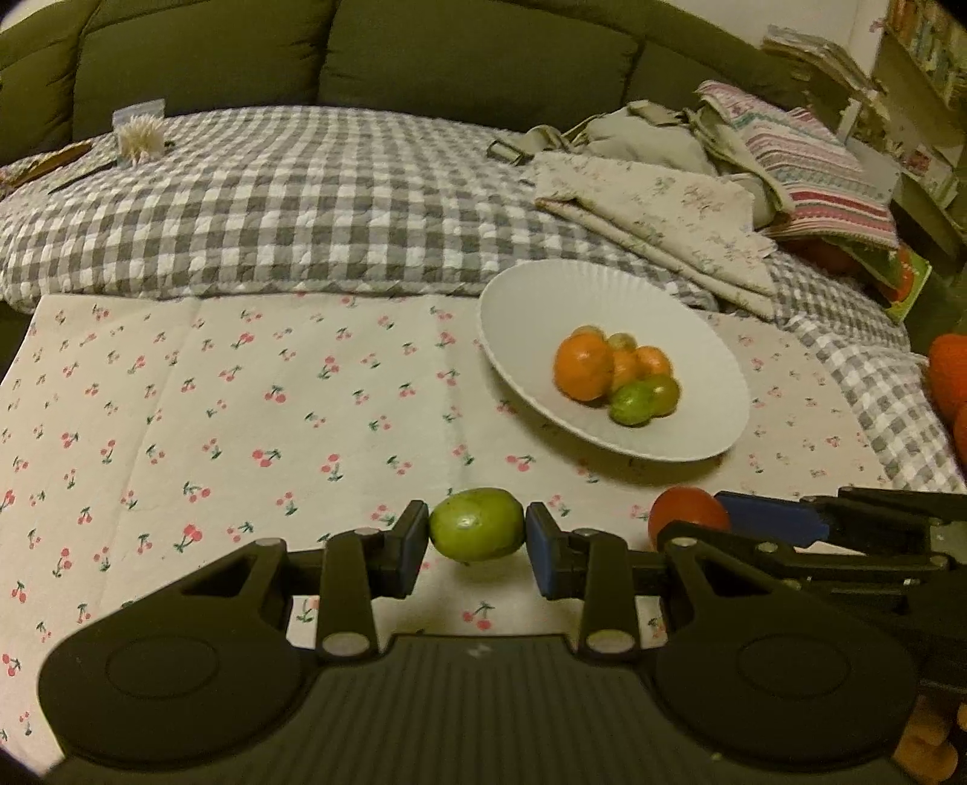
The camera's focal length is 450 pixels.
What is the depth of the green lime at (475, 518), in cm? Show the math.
Actual span ~ 2.5 cm
Edge pixels: (471, 489), (482, 561)
Span in pixels = sqrt((482 - 471)**2 + (561 - 489)**2) = 73 px
Depth = focal length * actual span / span in pixels = 450 * 2.5 / 73 = 15.4 cm
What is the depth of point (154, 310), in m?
0.294
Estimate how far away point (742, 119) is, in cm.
52.4
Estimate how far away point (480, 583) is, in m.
0.211
